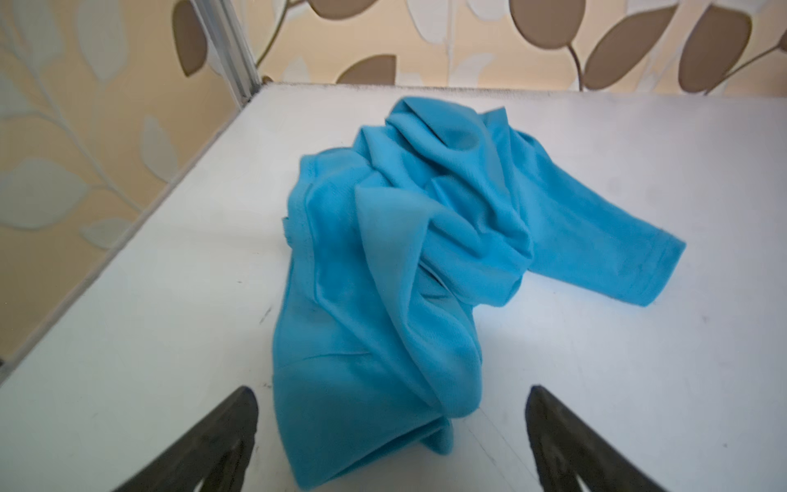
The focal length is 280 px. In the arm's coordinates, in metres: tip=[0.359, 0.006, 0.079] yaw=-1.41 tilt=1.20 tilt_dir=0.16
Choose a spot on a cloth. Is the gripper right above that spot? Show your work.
Cloth: at (365, 311)
Going straight down, the gripper lands at: (391, 431)
Offset right in the image ~ -0.014 m
Offset up in the image ~ 0.050 m
Image right, in the arm's axes = (cos(yaw), sin(yaw)) = (cos(-1.41), sin(-1.41)) = (0.160, -0.987)
Image up, in the arm's axes = (-sin(yaw), cos(yaw)) = (0.987, 0.160)
Move = offset right * image right + offset up * image up = -0.014 * (0.160, -0.987) + 0.050 * (0.987, 0.160) = (0.047, 0.022) m
New position = tip + move = (0.359, 0.006) + (0.047, 0.022) = (0.406, 0.028) m
Length of the move = sqrt(0.047**2 + 0.022**2) = 0.052 m
Lined up (within 0.02 m)? 0.052 >= 0.02, so no
